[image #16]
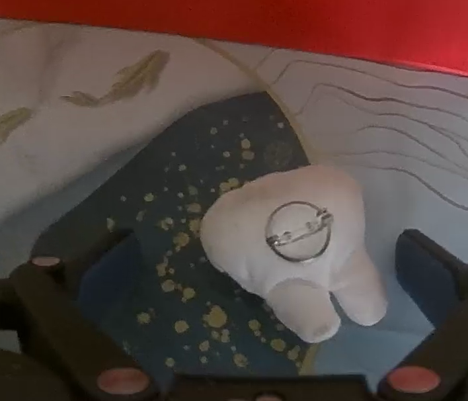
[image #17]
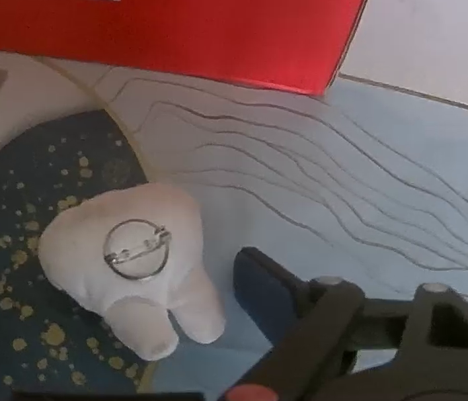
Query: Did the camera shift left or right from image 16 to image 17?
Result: Right.
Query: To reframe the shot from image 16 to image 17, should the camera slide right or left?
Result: Right.
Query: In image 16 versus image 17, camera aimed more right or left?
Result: Left.
